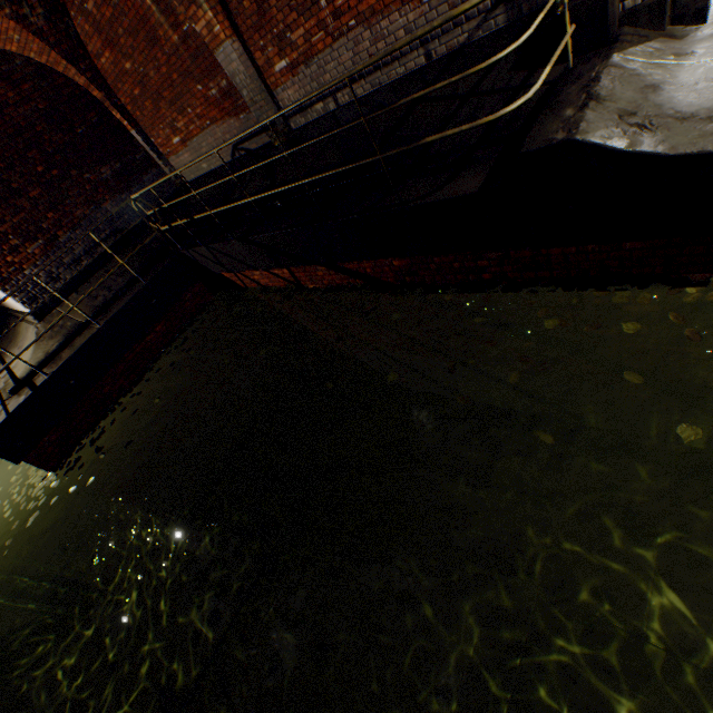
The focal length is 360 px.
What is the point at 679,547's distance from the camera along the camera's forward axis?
4.75 meters

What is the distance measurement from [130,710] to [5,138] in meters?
11.9

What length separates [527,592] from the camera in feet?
17.9

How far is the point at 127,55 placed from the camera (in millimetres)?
7316

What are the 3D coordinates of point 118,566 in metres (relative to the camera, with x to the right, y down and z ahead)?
(-6.59, 5.82, 9.88)

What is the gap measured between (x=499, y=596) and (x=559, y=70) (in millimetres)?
7004

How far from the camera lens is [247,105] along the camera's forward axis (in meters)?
6.59

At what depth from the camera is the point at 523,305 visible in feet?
12.6

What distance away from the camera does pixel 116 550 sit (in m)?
10.3

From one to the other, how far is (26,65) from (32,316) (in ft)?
17.3

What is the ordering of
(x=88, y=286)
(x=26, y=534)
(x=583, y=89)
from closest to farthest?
(x=583, y=89) → (x=88, y=286) → (x=26, y=534)

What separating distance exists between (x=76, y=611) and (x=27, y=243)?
940 cm

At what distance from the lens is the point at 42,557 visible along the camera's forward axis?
1161 cm

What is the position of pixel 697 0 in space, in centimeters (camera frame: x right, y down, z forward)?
(317, -331, 331)

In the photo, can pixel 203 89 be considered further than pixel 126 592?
No

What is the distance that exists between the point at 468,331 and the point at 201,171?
8.14m

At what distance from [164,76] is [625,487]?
11191 mm

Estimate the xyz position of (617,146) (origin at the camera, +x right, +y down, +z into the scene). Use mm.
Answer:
(1926, -1549, 2629)

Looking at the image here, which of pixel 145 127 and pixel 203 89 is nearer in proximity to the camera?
pixel 203 89

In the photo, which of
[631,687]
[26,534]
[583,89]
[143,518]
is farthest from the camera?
[26,534]

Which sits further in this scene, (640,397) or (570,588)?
(570,588)

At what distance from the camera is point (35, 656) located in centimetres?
870

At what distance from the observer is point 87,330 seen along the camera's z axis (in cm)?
743
